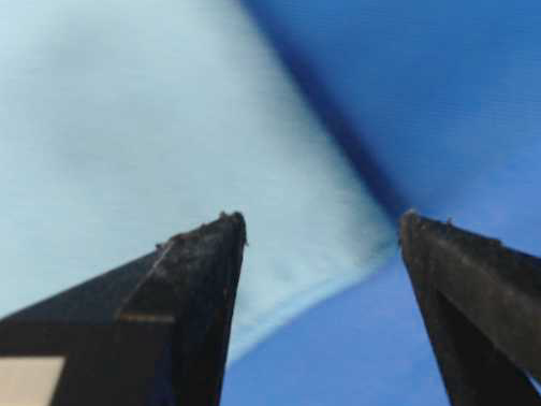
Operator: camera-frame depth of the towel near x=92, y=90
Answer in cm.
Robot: 23.0 cm
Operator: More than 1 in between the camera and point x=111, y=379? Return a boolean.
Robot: true
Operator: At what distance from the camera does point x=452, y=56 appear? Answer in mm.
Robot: 225 mm
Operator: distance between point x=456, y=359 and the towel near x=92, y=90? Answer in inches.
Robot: 6.1 in
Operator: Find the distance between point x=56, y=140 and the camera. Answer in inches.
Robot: 9.1 in
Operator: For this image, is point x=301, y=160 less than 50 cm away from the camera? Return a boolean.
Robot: true
